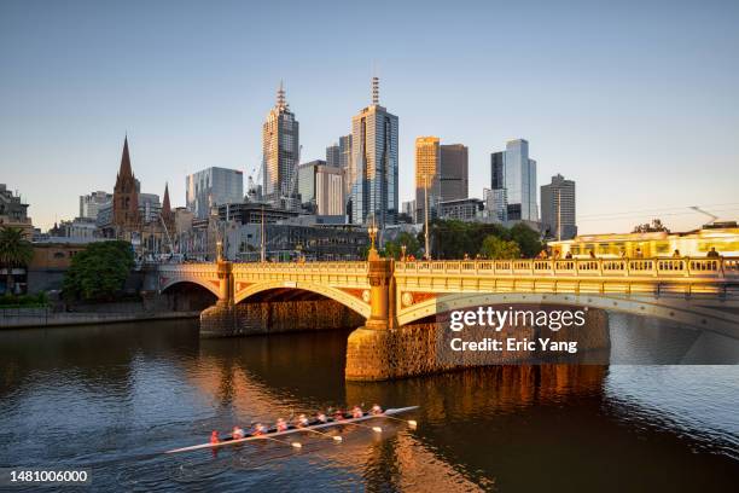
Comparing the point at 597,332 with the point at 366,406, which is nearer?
the point at 366,406

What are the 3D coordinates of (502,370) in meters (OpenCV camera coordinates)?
(10.81, 10.03, 45.28)

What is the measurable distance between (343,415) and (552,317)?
2673 centimetres

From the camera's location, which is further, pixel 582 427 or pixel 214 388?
pixel 214 388

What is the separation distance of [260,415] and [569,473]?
1801 centimetres

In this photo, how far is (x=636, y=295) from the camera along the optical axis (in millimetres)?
28047

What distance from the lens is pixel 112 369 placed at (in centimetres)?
4803

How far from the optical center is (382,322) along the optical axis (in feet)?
135

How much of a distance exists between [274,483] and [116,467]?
25.7 feet

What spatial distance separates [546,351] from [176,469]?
3526cm

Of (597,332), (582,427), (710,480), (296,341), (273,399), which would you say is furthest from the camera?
(296,341)

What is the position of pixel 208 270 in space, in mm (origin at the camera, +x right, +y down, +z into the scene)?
(-21687, 3168, 75188)

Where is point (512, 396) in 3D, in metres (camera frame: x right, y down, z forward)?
(9.58, 10.07, 37.44)

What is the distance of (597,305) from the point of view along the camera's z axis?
98.3 feet

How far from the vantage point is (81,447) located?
28641 millimetres

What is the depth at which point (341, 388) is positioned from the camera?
39.6 metres

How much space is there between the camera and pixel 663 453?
89.6ft

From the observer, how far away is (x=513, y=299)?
111 feet

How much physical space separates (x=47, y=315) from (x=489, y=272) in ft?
209

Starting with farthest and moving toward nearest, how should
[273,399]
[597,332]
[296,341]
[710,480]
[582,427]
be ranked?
[296,341] → [597,332] → [273,399] → [582,427] → [710,480]

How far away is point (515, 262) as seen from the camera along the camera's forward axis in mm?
33594

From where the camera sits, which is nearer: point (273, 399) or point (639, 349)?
point (273, 399)

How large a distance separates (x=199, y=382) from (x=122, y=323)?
139 feet
